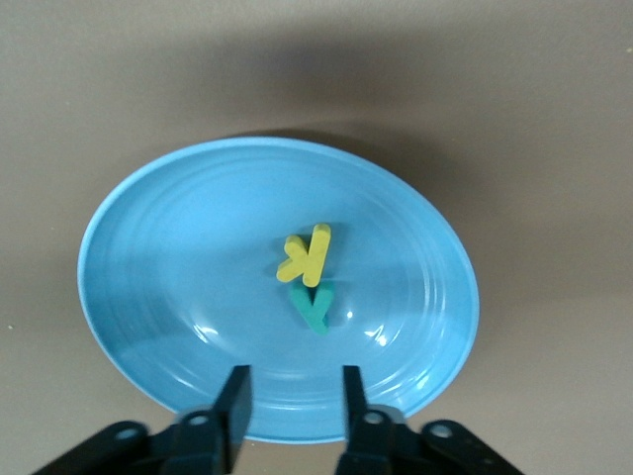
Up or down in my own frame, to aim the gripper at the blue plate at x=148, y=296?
Up.
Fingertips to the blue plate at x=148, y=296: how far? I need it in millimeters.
About 97 mm.
